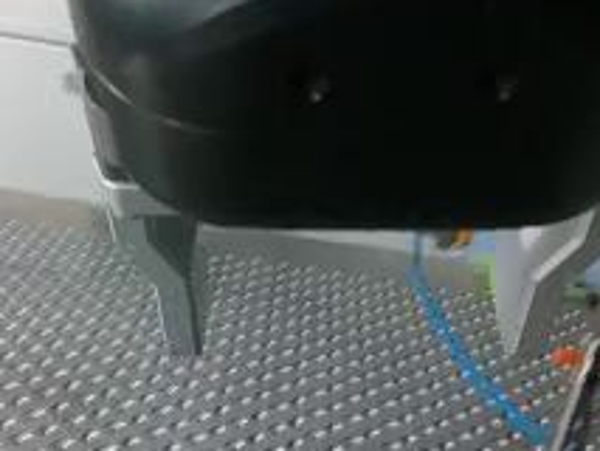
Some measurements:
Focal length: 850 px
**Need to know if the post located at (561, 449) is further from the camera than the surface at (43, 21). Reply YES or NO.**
NO

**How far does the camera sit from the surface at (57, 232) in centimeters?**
62.4

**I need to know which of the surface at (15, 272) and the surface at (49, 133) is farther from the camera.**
surface at (49, 133)

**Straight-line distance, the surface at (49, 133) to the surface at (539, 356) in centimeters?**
80.4

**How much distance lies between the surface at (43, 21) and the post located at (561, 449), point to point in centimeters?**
104.0

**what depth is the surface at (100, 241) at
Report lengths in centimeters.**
62.2

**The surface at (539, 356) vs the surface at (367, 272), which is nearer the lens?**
surface at (539, 356)

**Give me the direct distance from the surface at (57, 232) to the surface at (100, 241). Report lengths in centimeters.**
3.2

